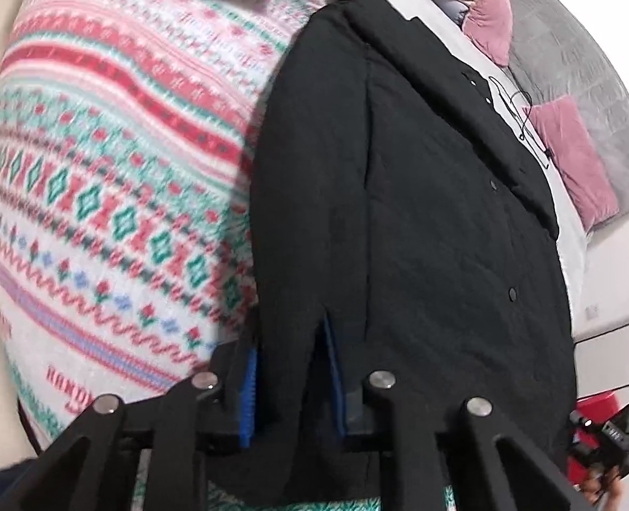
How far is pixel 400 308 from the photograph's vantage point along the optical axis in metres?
0.185

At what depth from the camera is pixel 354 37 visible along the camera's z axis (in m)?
0.275

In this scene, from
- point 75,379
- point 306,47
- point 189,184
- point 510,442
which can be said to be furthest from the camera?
point 306,47

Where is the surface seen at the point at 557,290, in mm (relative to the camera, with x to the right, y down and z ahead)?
(368, 57, 390)

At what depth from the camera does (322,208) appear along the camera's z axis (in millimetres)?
146

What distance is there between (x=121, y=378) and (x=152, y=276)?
3.9 cm

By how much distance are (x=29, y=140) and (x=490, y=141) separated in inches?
18.35

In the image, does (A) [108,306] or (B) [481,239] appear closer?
(A) [108,306]

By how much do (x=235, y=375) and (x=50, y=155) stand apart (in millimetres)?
113

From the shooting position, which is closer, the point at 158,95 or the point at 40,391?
the point at 40,391

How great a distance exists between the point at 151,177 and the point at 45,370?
3.49 inches

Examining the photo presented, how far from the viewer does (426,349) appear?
0.188 meters

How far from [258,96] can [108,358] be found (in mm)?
167

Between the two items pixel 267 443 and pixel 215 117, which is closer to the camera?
pixel 267 443

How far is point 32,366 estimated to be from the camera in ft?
0.251

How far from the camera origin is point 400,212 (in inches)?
8.47

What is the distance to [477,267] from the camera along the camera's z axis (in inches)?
9.95

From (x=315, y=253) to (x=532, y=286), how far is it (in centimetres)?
34.1

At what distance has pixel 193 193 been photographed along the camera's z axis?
0.132 m

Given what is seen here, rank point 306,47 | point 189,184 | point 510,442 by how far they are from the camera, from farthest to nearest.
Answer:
point 306,47 → point 189,184 → point 510,442

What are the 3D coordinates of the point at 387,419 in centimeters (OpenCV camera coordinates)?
(1.8, 3.9, 7.0)

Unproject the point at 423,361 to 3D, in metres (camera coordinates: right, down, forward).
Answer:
(0.066, 0.065, 0.183)

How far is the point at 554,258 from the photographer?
0.426 m
